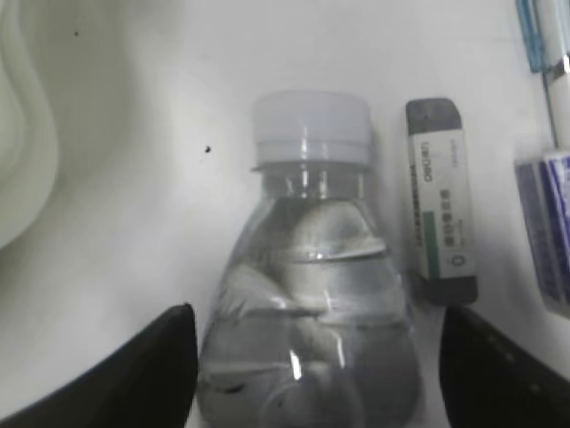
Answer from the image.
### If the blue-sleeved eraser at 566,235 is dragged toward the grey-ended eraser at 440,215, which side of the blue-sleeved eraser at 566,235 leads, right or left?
left

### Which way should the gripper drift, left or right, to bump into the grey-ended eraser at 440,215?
right

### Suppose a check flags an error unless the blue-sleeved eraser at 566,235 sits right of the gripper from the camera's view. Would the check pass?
yes

